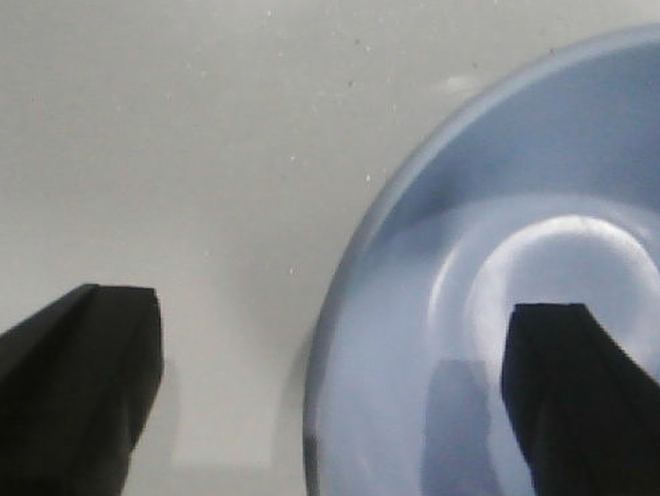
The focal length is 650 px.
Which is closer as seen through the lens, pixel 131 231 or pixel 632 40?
pixel 632 40

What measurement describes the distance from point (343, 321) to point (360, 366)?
1.19 inches

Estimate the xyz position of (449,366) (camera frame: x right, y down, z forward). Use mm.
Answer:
(31, 30, 171)

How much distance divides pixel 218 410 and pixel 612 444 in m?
0.119

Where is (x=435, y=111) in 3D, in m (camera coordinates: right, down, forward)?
(0.027, -0.035, 0.167)

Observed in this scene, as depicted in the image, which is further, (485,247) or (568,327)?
(485,247)

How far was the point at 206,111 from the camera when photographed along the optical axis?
0.546 ft

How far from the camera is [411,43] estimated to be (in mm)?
164

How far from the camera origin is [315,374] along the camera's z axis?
12.0 centimetres

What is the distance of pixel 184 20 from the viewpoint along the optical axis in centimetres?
16.3

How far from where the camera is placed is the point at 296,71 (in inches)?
6.48

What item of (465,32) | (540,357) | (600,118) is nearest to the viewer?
(540,357)

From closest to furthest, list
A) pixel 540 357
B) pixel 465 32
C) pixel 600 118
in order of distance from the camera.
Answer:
pixel 540 357 < pixel 600 118 < pixel 465 32

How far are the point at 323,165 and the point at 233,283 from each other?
0.127 feet

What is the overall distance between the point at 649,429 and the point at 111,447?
0.220 ft

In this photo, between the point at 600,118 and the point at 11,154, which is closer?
the point at 600,118

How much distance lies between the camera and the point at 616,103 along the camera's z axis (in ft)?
0.443

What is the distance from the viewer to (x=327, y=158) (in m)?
0.168

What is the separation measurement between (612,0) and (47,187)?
0.152m

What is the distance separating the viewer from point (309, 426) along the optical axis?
12.0 centimetres

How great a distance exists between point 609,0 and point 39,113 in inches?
5.82

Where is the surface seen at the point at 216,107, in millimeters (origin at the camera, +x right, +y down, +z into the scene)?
(-29, -36, 166)

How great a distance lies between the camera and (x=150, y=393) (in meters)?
0.106
